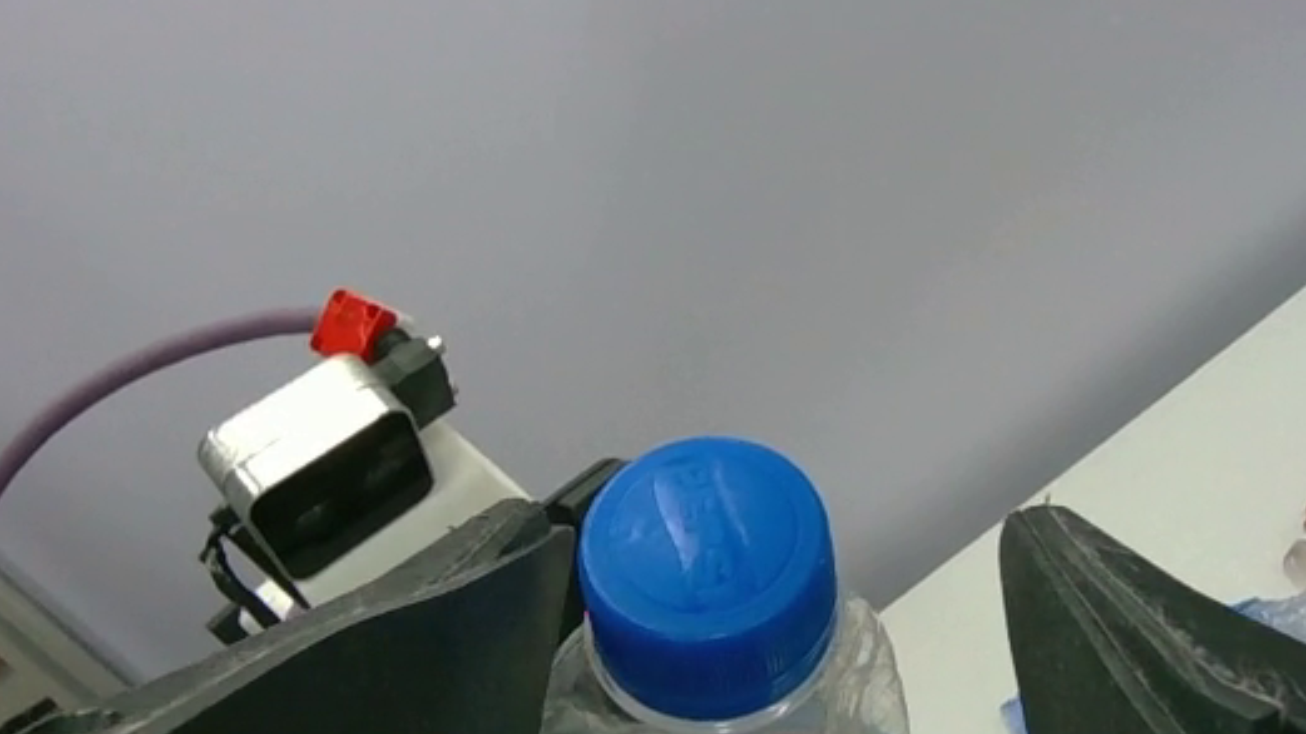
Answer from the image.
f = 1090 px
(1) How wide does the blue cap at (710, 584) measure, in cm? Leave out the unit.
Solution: 2.9
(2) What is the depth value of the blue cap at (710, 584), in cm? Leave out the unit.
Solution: 12.3
